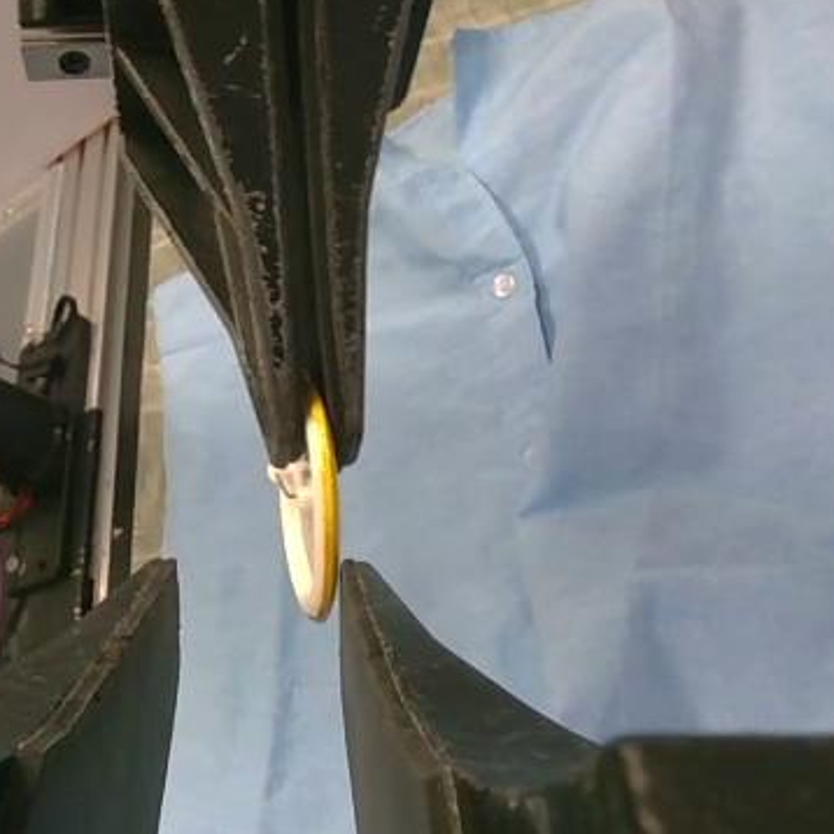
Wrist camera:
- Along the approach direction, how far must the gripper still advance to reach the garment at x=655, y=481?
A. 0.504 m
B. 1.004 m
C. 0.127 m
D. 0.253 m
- C.
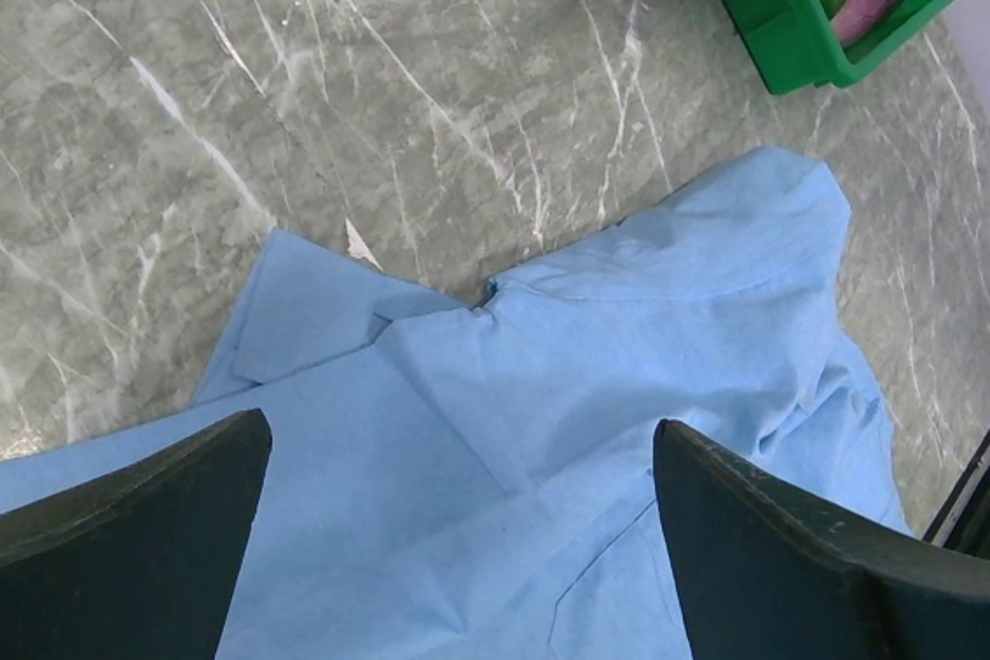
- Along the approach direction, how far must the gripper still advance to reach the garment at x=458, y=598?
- 0.025 m
